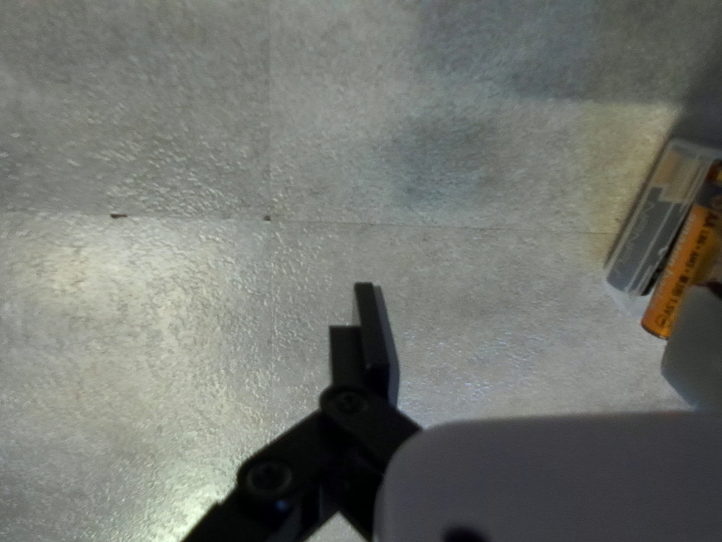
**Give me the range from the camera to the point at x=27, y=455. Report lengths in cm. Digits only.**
23.3

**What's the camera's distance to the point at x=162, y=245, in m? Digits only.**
0.187

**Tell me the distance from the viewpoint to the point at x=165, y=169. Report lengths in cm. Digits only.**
17.3

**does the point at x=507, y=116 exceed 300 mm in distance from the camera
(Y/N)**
N

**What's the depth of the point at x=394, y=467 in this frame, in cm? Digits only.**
7.7

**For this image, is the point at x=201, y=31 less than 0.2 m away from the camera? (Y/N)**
Y

